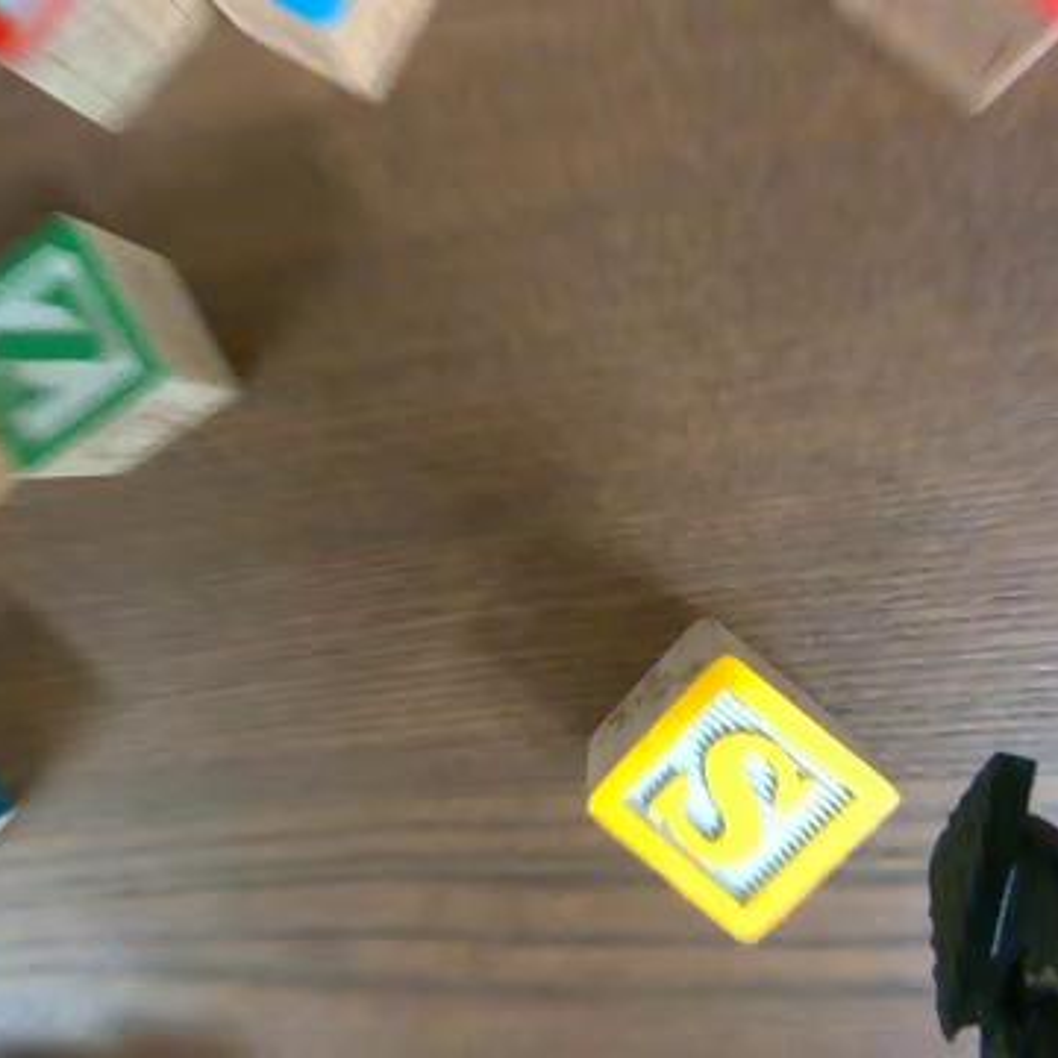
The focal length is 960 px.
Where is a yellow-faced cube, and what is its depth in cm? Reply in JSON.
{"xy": [736, 794], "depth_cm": 13.2}
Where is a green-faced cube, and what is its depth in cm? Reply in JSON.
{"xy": [83, 348], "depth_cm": 14.8}
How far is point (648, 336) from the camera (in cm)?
15.9
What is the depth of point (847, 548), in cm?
15.5
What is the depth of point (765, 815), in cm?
13.1
